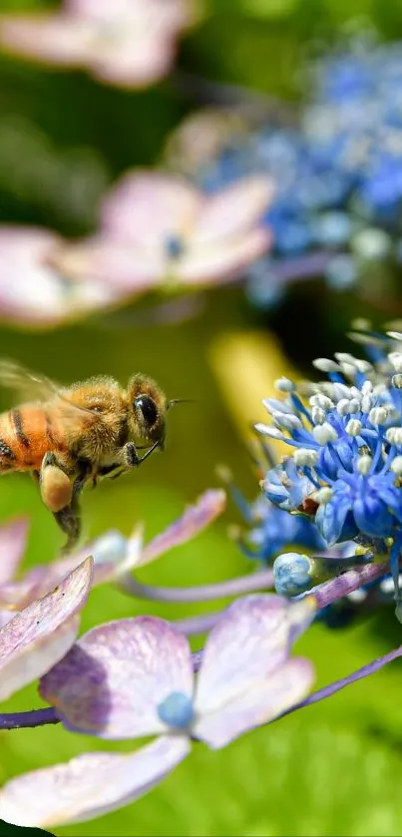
Question: Compute the depth of the thin purple stalk near [199, 590] in camera coordinates. In cm, please.
Answer: About 10.6 cm from the camera.

Question: Which sits in front relative to the camera, pixel [92, 169] or the pink hydrangea petal near [120, 678]?
Answer: Looks like the pink hydrangea petal near [120, 678].

Question: Could you estimate how far the four-petaled flower near [171, 234] is from the camera, in cm?
Answer: 15.3 cm from the camera.

Question: distance from the thin purple stalk near [199, 590] to the four-petaled flower near [171, 234], in cm?
Answer: I get 5.4 cm.

Question: Depth estimate for pixel [279, 675], please. In cm, please.
Answer: I'd say 8.7 cm.

